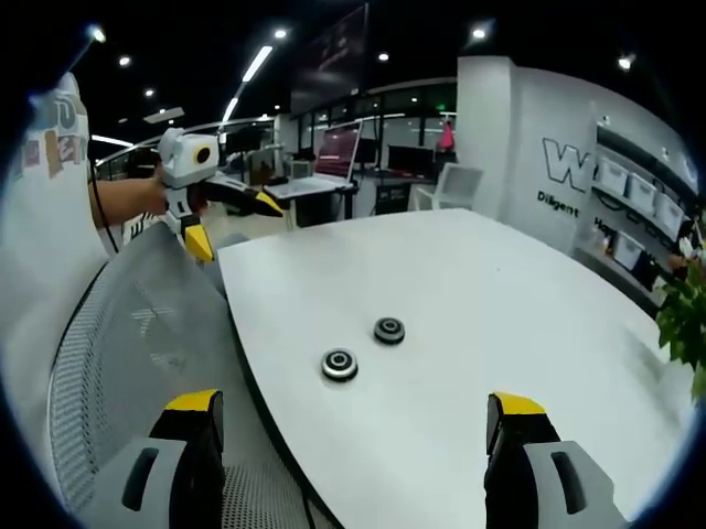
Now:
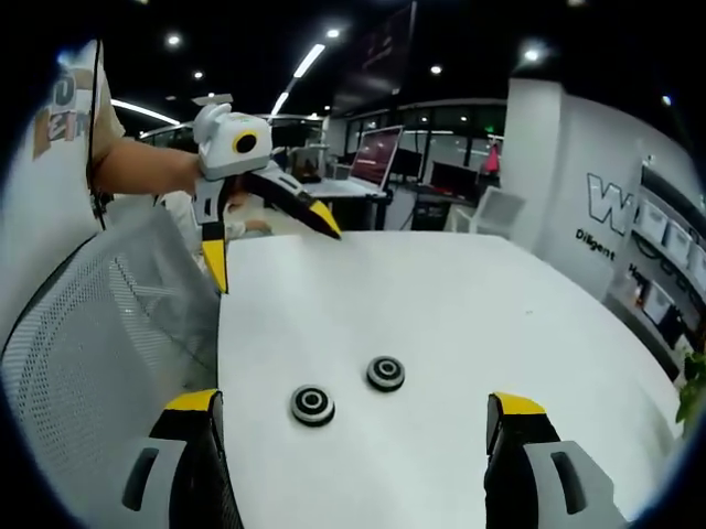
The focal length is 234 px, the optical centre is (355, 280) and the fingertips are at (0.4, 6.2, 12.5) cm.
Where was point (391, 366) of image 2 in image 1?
[392, 324]
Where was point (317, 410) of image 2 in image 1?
[344, 366]
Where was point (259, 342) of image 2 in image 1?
[276, 325]
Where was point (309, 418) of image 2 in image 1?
[339, 374]
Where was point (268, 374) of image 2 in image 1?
[293, 348]
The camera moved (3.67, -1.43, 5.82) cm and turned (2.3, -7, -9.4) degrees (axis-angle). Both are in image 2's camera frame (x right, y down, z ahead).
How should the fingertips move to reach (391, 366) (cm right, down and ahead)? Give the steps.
Same point in image 1: (392, 324)
Lens distortion: too large to triangulate
Depth by eye ≈ 25.0 cm
Right of the camera ≈ 4.0 cm
Down from the camera ≈ 9.8 cm
From the fingertips = (right, down, depth) - fingertips = (4.0, 9.8, 25.0) - (0.4, 6.2, 12.5) = (3.6, 3.6, 12.5) cm
Between the fingers? no
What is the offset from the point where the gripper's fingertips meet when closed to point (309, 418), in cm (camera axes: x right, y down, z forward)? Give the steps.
Same point in image 1: (339, 374)
Lens distortion: too large to triangulate
Depth by eye ≈ 18.3 cm
Right of the camera ≈ -4.2 cm
Down from the camera ≈ 12.6 cm
From the fingertips = (right, down, depth) - fingertips = (-4.2, 12.6, 18.3) - (0.4, 6.2, 12.5) = (-4.6, 6.4, 5.8) cm
Between the fingers? no
